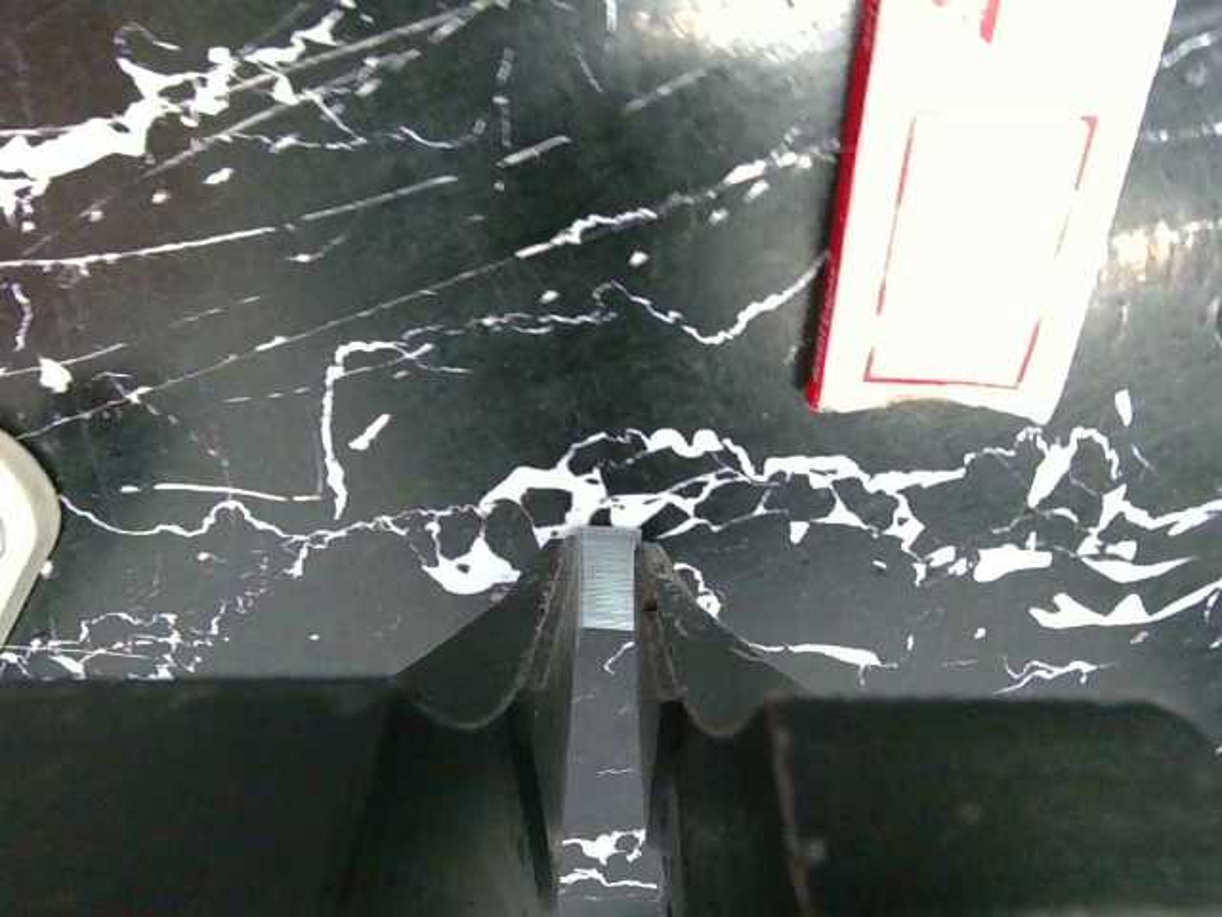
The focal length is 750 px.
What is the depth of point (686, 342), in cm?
13.5
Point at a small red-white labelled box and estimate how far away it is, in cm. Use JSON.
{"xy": [995, 113], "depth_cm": 10.6}
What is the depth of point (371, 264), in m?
0.134
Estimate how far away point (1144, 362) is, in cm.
13.0
